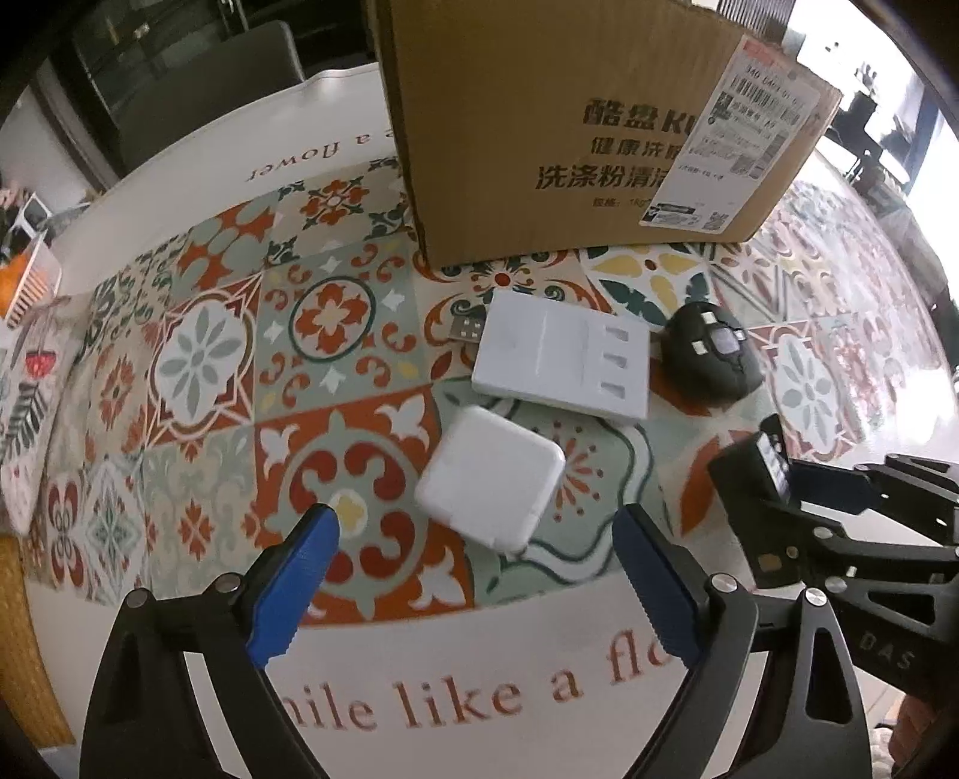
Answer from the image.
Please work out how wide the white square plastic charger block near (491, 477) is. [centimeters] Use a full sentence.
To grasp the white square plastic charger block near (491, 477), the gripper must open about 4.3cm.
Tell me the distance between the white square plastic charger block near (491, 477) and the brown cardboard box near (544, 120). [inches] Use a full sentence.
The actual distance between the white square plastic charger block near (491, 477) and the brown cardboard box near (544, 120) is close to 5.3in.
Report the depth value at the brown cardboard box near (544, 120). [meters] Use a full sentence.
The camera is separated from the brown cardboard box near (544, 120) by 0.104m.
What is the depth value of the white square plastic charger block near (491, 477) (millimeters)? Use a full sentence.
Relative to the camera, the white square plastic charger block near (491, 477) sits at a depth of 126mm.
